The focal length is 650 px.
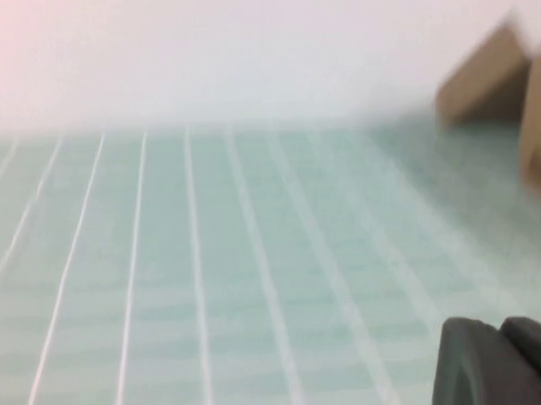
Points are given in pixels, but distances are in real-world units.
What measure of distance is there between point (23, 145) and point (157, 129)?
12.4cm

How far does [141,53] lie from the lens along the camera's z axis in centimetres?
59.0

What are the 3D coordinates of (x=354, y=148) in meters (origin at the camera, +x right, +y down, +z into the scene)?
(0.072, -0.046, 0.568)

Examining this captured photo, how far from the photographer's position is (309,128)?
24.01 inches

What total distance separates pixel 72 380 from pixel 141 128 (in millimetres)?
344

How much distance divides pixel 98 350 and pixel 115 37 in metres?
0.34

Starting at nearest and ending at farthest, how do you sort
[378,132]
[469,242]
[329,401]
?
[329,401] → [469,242] → [378,132]

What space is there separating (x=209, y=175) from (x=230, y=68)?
129mm

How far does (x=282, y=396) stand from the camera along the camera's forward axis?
0.31 meters

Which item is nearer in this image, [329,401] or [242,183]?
[329,401]

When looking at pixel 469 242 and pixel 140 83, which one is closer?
pixel 469 242

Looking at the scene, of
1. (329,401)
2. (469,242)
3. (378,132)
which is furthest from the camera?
(378,132)

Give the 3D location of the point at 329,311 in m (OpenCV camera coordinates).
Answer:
(0.033, 0.062, 0.367)

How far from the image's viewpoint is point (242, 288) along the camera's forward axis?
1.273 feet

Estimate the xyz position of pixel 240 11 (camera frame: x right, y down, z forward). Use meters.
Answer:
(-0.027, -0.169, 0.581)

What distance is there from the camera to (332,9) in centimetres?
58.9

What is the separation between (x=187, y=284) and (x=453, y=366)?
0.31 m

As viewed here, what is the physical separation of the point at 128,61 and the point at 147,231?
0.21m

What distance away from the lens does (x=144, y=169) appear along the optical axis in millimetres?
541

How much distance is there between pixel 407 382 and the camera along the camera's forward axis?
31.6 centimetres

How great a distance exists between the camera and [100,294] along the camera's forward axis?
15.15 inches

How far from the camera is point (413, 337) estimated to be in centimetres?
34.6
